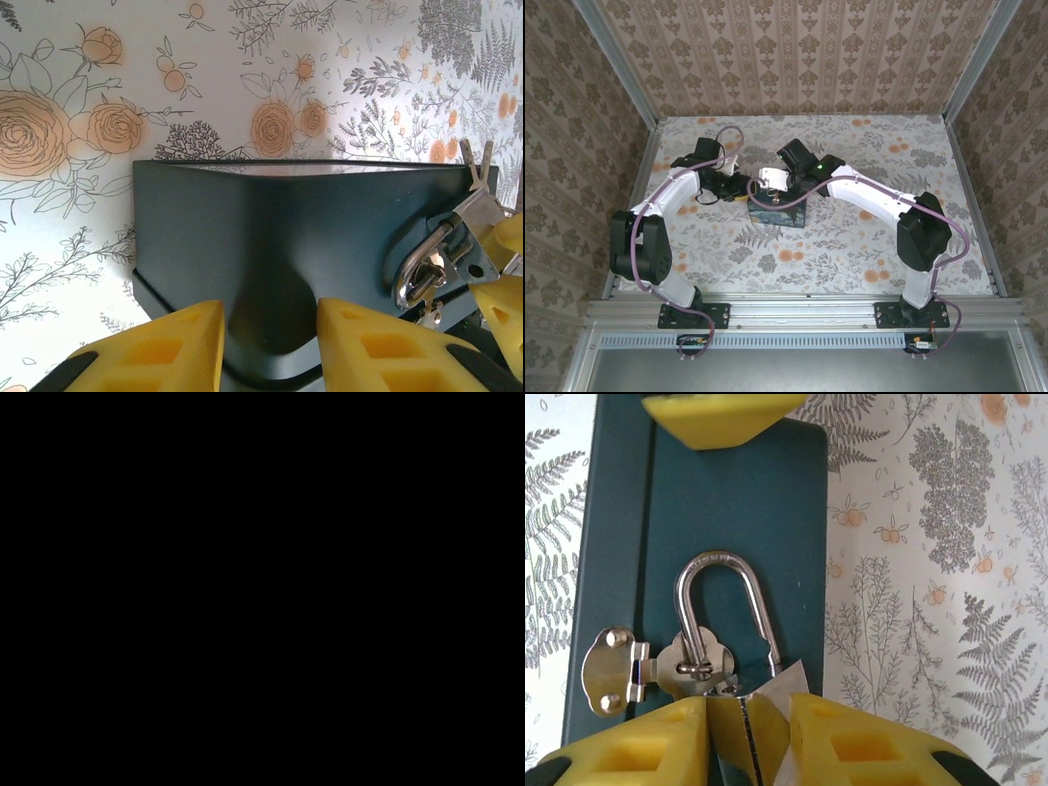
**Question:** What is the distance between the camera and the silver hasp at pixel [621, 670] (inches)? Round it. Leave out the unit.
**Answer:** 4

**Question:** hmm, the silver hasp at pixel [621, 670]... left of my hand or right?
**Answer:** left

